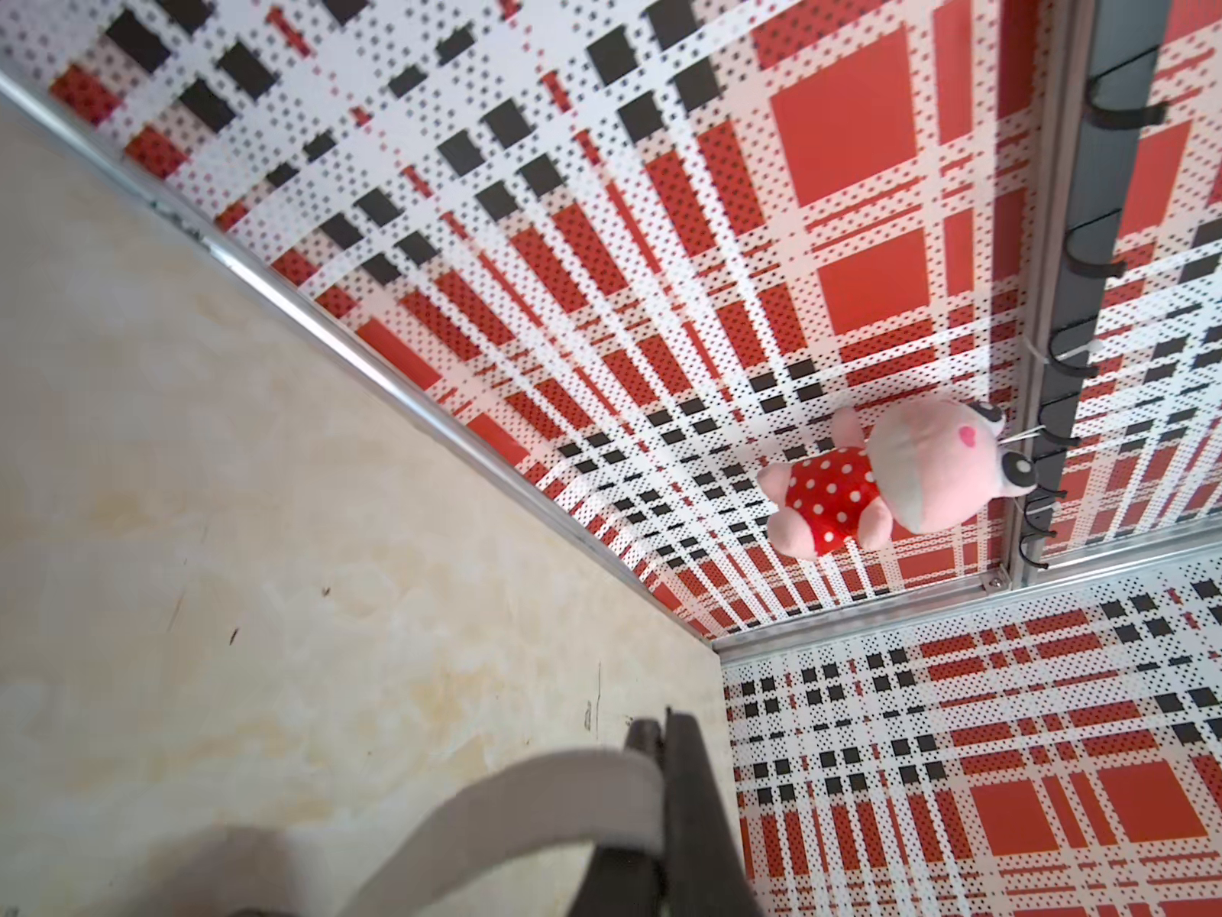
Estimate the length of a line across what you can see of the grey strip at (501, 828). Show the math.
Actual span ≈ 4.2 cm
Edge pixels: (391, 855), (663, 790)
Span in pixels = √((663 − 391)² + (855 − 790)²) = 280 px
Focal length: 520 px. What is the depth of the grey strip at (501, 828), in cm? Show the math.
Distance = focal length × actual span ÷ span in pixels = 520 × 4.2 ÷ 280 = 7.8 cm
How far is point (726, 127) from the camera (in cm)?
28.7
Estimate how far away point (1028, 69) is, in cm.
26.7
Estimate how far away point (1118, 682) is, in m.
0.643
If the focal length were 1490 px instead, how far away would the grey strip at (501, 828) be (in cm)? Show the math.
Distance = focal length × actual span ÷ span in pixels = 1490 × 4.2 ÷ 280 = 22.4 cm
